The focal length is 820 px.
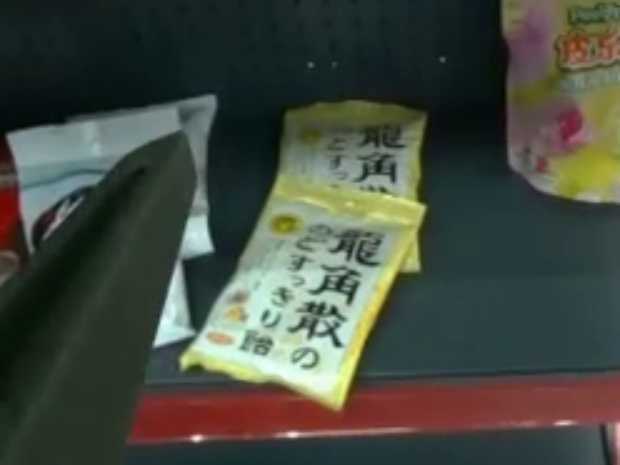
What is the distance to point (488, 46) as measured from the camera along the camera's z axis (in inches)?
28.21

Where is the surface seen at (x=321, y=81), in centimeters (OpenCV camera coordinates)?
(1.2, -14.0, 76.9)

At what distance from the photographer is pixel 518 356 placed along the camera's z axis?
61.1 centimetres

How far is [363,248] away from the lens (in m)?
0.663

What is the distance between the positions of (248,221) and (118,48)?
0.200 metres

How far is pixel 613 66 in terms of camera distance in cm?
61.7

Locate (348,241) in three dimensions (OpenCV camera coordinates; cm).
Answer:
(3.3, 0.7, 67.1)

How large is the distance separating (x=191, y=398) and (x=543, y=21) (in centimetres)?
39.2

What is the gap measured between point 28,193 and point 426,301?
0.337 metres

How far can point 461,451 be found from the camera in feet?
3.172

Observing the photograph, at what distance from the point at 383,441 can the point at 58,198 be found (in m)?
0.491

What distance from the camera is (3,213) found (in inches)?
28.07

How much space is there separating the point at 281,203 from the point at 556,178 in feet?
0.767

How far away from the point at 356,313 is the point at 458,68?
0.260 meters

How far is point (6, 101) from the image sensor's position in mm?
826

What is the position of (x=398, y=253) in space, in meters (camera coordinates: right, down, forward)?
(0.072, 0.017, 0.657)

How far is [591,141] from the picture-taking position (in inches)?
25.47

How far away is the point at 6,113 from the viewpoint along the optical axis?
2.745 feet
